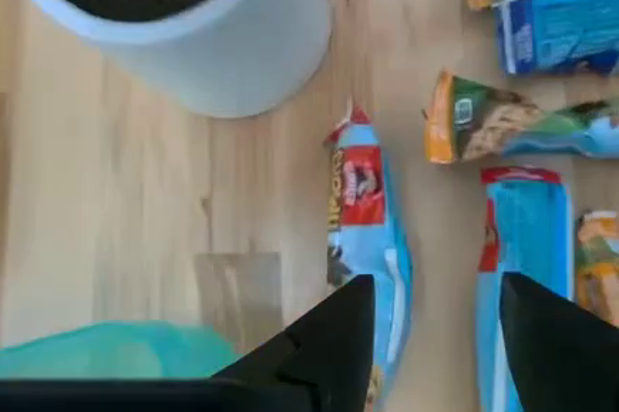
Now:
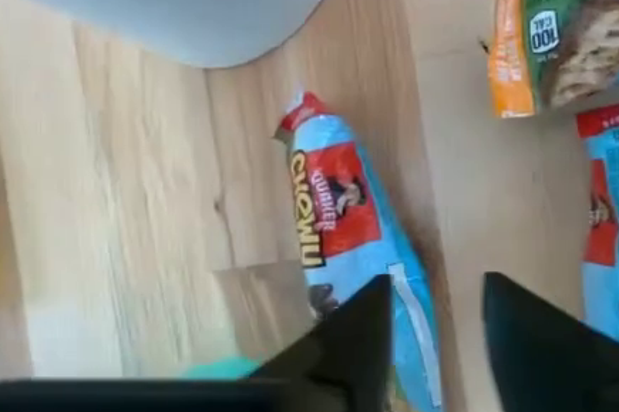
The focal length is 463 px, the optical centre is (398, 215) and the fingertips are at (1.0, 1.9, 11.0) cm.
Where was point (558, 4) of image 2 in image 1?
[473, 95]
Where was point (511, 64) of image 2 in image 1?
[440, 128]
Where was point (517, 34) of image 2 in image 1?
[446, 110]
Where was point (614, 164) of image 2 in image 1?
[500, 203]
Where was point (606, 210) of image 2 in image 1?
[494, 234]
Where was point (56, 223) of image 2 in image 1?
[53, 202]
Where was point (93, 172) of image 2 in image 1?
[100, 166]
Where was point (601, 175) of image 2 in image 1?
[492, 210]
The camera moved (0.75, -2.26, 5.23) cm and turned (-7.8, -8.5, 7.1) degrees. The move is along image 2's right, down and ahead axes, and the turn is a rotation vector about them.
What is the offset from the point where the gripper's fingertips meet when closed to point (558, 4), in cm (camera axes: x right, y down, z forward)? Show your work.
Same point in image 1: (473, 95)
Lens distortion: small
With the camera's turn undone = (473, 95) rotated by (7.8, 8.5, -7.1) degrees = (530, 6)
Shift in x = 530 - 558 = -28 px
Pixels from centre = 530 - 398 = 132 px
Depth = (focal length * move right - pixels from centre * move ahead) / shift = (463 * 0.75 - 132 * 5.23) / (-28) = (347.25 - 690.36) / (-28) = -343.11 / (-28) = 12.3 cm
Right of the camera = (x - centre x) * depth / focal length = (558 - 398) * 12.3 / 463 = 4.3 cm
Down from the camera = (y - centre y) * depth / focal length = (4 - 215) * 12.3 / 463 = -5.6 cm
Offset = (right, down, depth) - fingertips = (4.3, -5.6, 12.3) - (1.0, 1.9, 11.0) = (3.3, -7.5, 1.3) cm
Would closing now pinch that exact spot? no
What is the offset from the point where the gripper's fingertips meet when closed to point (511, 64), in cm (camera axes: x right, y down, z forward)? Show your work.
Same point in image 1: (440, 128)
Lens distortion: small, but the shift is too small to rely on once the turn is undone
Depth ≈ 12.2 cm
Right of the camera = (x - centre x) * depth / focal length = (511 - 398) * 12.2 / 463 = 3.0 cm
Down from the camera = (y - centre y) * depth / focal length = (64 - 215) * 12.2 / 463 = -4.0 cm
Offset = (right, down, depth) - fingertips = (3.0, -4.0, 12.2) - (1.0, 1.9, 11.0) = (2.0, -5.9, 1.2) cm
Would closing now pinch that exact spot? no
